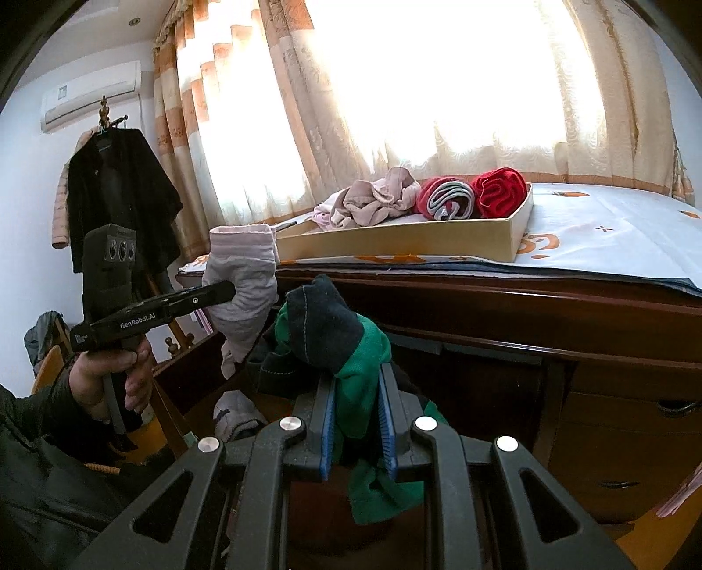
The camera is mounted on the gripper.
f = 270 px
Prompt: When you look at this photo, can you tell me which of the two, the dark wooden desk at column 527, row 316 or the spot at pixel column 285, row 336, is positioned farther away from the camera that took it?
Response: The dark wooden desk at column 527, row 316, I'd say.

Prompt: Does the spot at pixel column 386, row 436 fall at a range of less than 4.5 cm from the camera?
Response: no

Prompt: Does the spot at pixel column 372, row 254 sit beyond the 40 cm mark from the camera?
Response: no

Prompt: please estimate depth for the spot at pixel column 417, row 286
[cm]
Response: Roughly 16.6 cm from the viewpoint.

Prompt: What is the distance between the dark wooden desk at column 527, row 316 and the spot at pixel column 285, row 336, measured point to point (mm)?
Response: They're about 126 mm apart.

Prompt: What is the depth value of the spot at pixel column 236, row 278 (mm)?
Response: Approximately 195 mm.

